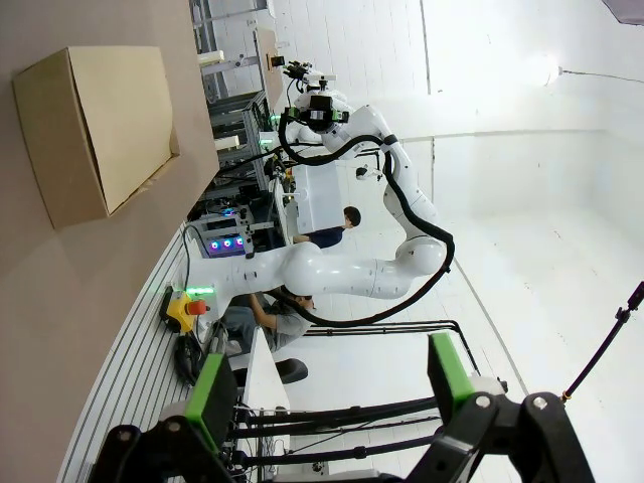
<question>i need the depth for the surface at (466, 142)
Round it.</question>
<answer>around 396cm</answer>
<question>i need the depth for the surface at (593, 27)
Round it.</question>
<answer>around 300cm</answer>
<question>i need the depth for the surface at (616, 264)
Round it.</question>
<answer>around 331cm</answer>
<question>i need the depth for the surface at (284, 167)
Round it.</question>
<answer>around 265cm</answer>
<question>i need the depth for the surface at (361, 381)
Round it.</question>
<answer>around 268cm</answer>
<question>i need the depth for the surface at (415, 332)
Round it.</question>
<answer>around 303cm</answer>
